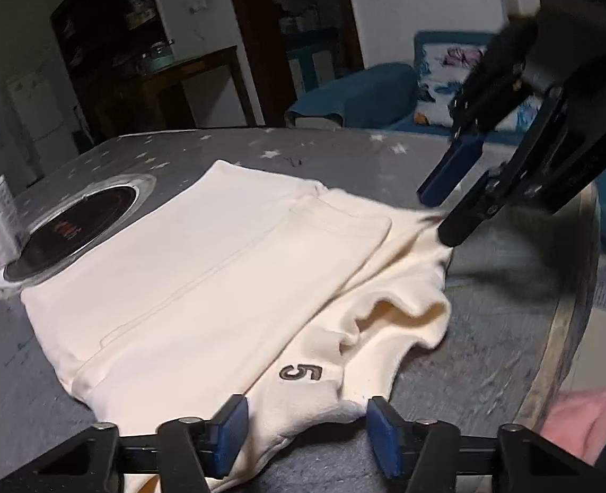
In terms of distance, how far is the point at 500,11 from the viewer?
1.392m

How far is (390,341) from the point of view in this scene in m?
0.194

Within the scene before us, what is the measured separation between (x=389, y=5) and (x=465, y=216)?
1.956 m

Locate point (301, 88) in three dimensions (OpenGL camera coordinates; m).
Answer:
(-0.016, 1.316, -3.083)

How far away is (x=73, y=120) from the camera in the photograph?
158.86 inches

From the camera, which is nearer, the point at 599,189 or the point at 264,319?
the point at 264,319

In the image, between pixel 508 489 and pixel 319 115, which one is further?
pixel 319 115

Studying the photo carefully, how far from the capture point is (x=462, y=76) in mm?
1421

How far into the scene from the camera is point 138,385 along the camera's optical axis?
0.187 metres

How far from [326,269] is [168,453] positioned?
0.593 ft

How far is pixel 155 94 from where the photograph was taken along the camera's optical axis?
211.2 centimetres

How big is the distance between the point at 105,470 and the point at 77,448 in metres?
0.015

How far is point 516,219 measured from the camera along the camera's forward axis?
278mm

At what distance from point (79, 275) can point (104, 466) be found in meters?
0.331

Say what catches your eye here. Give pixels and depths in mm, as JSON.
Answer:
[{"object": "grey star-printed table", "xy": [57, 403], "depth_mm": 216}, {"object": "cream garment", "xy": [200, 275], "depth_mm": 278}]

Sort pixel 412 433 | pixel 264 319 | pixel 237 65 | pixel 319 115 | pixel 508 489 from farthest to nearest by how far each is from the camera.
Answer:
pixel 237 65, pixel 319 115, pixel 264 319, pixel 412 433, pixel 508 489

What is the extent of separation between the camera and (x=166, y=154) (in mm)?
667

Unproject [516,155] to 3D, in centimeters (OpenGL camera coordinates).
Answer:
(10.4, 4.9, -17.2)
